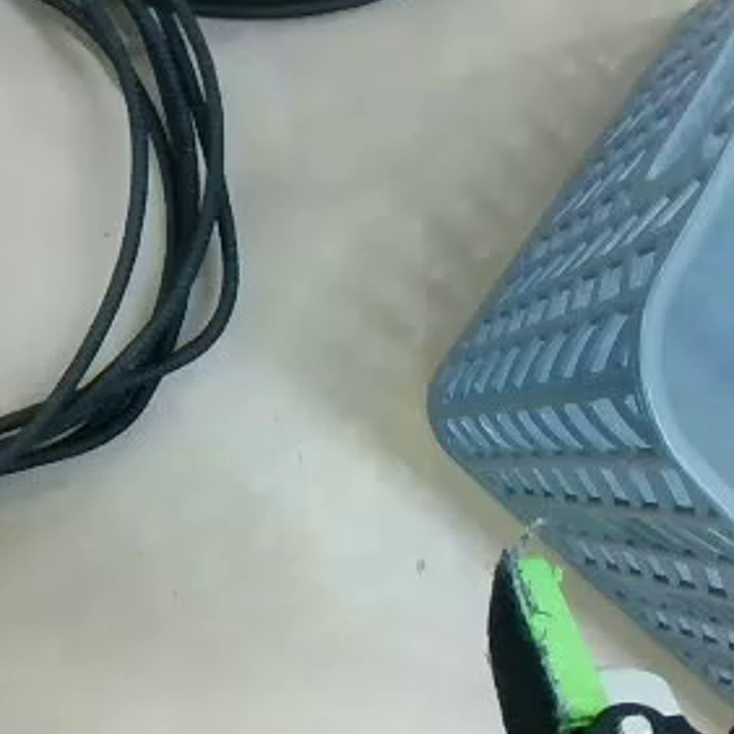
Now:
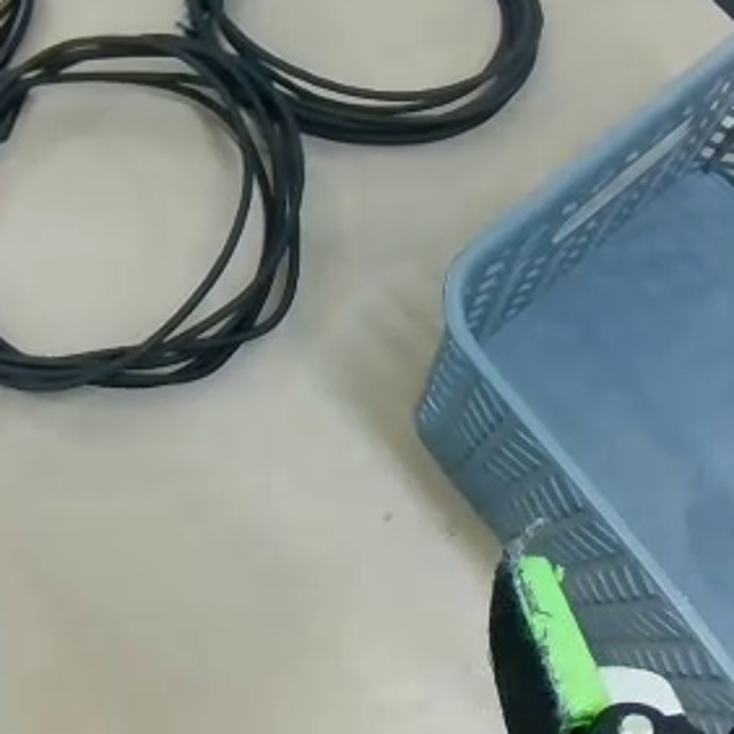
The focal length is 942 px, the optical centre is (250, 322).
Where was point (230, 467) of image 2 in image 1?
[193, 554]
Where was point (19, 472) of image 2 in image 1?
out of view
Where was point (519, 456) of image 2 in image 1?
[695, 544]
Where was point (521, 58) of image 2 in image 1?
out of view
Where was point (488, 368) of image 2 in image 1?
[723, 486]
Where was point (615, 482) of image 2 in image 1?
[684, 446]
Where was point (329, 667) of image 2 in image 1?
out of view
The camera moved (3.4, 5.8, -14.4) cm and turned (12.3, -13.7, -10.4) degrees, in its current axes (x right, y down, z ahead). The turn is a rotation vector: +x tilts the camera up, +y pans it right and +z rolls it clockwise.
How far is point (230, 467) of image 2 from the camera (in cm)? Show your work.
Match in image 1: (193, 554)
Lens distortion: small
Corrected for the turn = (193, 554) rotated by (-12.3, 13.7, 10.4) degrees = (360, 793)
Parallax in y = 793 - 467 = 326 px
Pixels from centre = 793 - 322 = 471 px
Depth = (focal length * move down - pixels from centre * move ahead) / parallax = (942 * 5.8 - 471 * (-14.4)) / 326 = (5463.6 - (-6782.4)) / 326 = 12246 / 326 = 37.6 cm
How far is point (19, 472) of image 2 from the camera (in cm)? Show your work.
Match in image 1: out of view, so can't triangulate
Depth by eye ~ 37.2 cm
